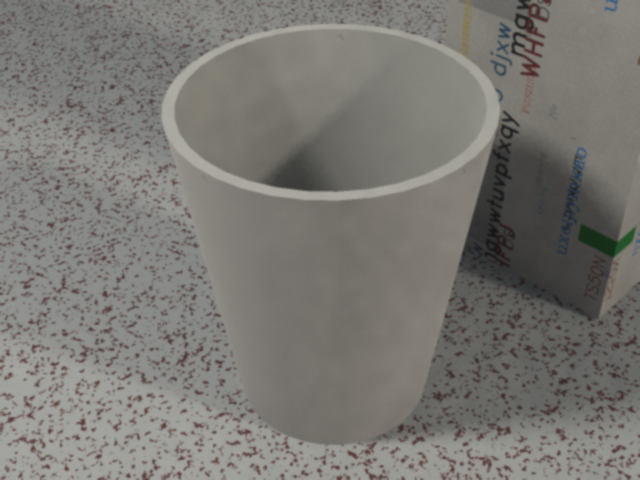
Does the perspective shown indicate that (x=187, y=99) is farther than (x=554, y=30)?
No

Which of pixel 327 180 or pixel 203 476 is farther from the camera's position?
pixel 327 180

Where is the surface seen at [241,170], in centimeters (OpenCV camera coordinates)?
(-2.2, -2.0, 25.6)

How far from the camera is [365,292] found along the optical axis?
0.686ft

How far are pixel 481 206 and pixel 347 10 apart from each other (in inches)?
7.97

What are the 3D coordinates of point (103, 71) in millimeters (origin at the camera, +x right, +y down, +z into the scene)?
(-102, -80, 427)

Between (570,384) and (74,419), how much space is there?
0.486 feet

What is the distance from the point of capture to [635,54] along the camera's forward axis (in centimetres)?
23.8

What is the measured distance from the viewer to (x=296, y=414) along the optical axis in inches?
9.79

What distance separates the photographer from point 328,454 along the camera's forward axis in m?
0.254

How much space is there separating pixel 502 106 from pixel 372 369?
0.098 metres

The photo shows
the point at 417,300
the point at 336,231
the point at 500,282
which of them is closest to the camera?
the point at 336,231

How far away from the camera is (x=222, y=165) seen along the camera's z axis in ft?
0.815

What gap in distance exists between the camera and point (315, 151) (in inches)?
10.46

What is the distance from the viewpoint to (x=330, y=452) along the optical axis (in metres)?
0.255

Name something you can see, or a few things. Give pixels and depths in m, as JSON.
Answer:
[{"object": "cup", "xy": [332, 260], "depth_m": 0.200}]

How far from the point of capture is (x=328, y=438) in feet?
0.835

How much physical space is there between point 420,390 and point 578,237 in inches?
2.80
